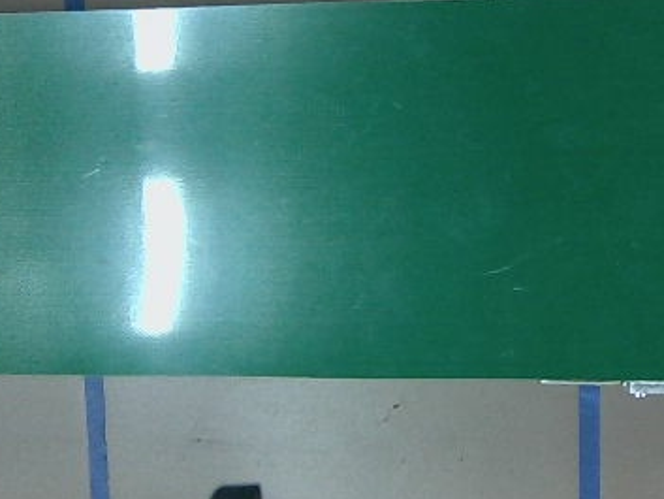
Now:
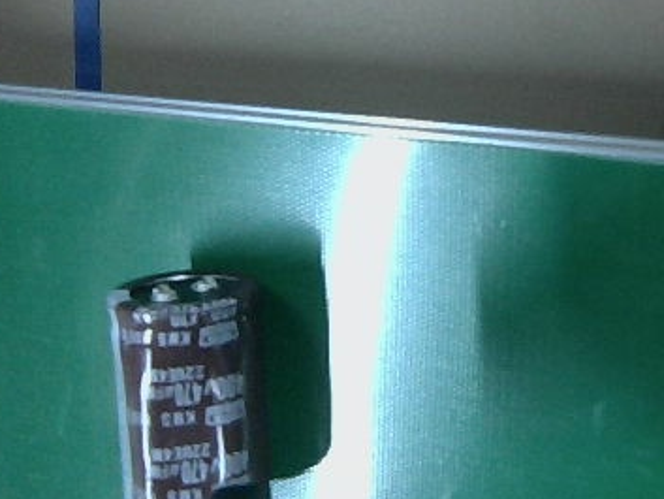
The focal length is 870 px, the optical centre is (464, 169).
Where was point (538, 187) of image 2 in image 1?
[385, 23]
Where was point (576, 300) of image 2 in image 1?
[410, 79]
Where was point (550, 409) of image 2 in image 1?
[402, 140]
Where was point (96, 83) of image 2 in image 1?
hidden
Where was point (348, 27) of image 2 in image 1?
out of view
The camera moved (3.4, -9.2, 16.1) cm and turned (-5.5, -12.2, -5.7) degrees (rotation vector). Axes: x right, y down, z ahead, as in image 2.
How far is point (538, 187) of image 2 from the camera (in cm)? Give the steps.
In image 1: (385, 23)
Lens distortion: small
With the camera's turn undone = (385, 23) rotated by (5.5, 12.2, 5.7) degrees = (591, -64)
Disparity in y = -64 - 187 = -251 px
Pixels from centre = -64 - 169 = -233 px
Depth = (focal length × move down - pixels from centre × move ahead) / disparity = (870 × (-9.2) - (-233) × 16.1) / (-251) = (-8004 - (-3751.3)) / (-251) = -4252.7 / (-251) = 16.9 cm
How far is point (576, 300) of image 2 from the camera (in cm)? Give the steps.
In image 1: (410, 79)
Lens distortion: small
With the camera's turn undone = (410, 79) rotated by (5.5, 12.2, 5.7) degrees = (611, -4)
Disparity in y = -4 - 300 = -304 px
Pixels from centre = -4 - 169 = -173 px
Depth = (focal length × move down - pixels from centre × move ahead) / disparity = (870 × (-9.2) - (-173) × 16.1) / (-304) = (-8004 - (-2785.3)) / (-304) = -5218.7 / (-304) = 17.2 cm
